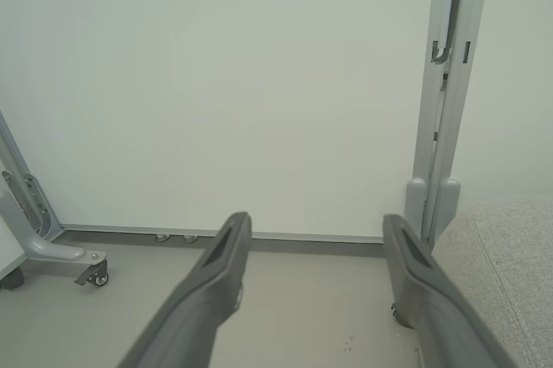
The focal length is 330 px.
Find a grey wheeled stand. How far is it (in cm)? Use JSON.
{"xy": [42, 251], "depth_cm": 79.1}
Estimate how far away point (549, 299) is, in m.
0.279
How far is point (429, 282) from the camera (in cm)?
8.1
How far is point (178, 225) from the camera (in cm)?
85.8
